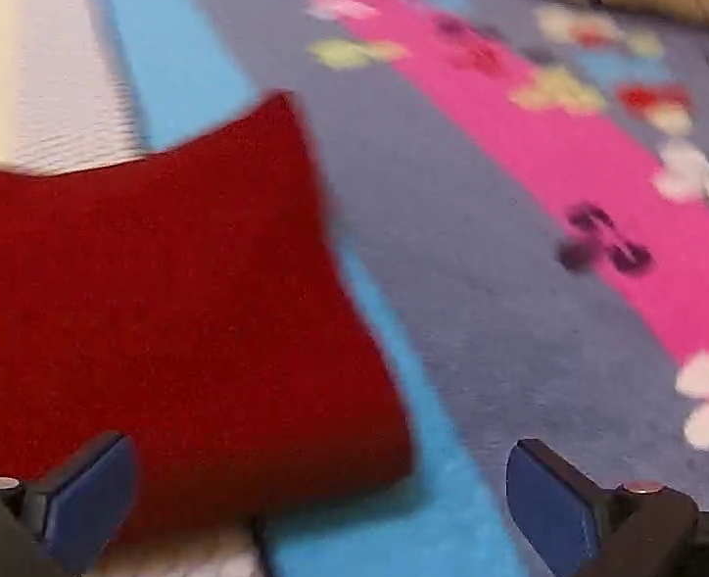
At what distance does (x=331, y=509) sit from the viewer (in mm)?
309

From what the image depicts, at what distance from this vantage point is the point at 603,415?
13.06 inches

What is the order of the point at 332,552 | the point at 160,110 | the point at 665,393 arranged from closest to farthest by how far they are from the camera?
the point at 332,552 → the point at 665,393 → the point at 160,110

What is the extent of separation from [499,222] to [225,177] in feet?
0.566

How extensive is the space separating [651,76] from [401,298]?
0.328 metres

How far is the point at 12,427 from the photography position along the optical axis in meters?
0.329

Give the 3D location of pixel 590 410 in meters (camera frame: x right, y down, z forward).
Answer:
(0.113, 0.058, 0.335)

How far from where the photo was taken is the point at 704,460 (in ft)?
1.015

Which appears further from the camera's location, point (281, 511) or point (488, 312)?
point (488, 312)

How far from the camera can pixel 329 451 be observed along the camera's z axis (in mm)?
287

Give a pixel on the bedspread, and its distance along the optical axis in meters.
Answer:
[526,245], 0.421 meters

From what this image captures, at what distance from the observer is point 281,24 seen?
2.262ft

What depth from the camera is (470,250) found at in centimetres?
42.1

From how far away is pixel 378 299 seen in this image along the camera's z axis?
0.399m

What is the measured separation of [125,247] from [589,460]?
0.281 metres

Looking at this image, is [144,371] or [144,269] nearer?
[144,371]

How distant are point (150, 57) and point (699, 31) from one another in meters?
0.526

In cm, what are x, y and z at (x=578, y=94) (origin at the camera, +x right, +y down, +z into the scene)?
(17.7, -15.1, 54.6)
